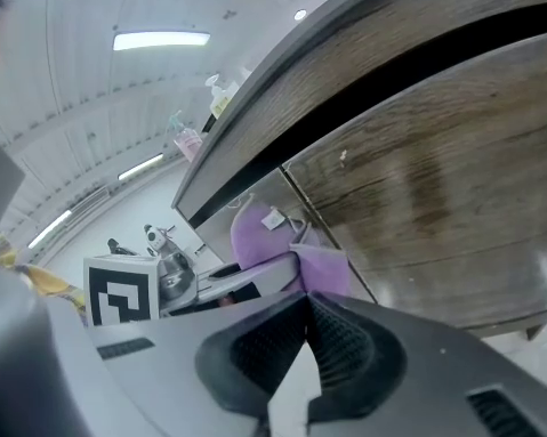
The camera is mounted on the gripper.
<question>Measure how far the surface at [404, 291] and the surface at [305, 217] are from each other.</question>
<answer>Around 8.3 inches</answer>
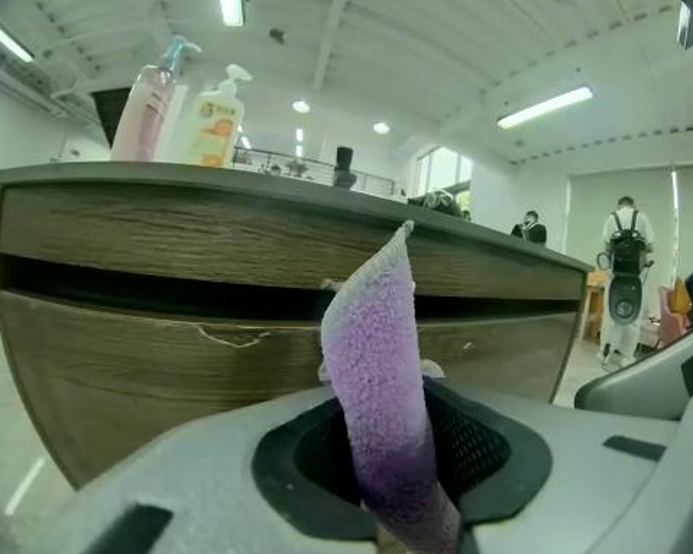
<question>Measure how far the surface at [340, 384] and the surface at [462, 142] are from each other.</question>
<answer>Around 164.8 inches</answer>
